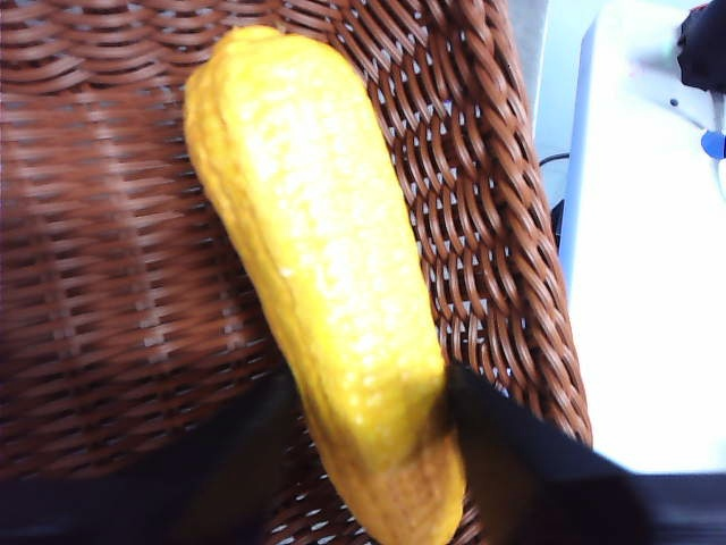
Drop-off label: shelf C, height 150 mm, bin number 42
### Camera distance of pixel [659, 100]?
About 345 millimetres

### Find the distance between the yellow lumpy vegetable @ [330, 261] and the camera.
About 114 millimetres

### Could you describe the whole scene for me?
A long, bumpy yellow object that looks like a corn cob or a squash lies diagonally in a brown woven basket. Dark, blurry gripper fingers reach in from the bottom of the picture. Beyond the basket's rim on the right is a bright white surface with a dark item and a bit of blue near the top.

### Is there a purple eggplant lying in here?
No, there isn't one.

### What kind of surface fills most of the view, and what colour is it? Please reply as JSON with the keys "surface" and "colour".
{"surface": "woven wicker", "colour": "brown"}

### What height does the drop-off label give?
The label gives a height of 150 mm.

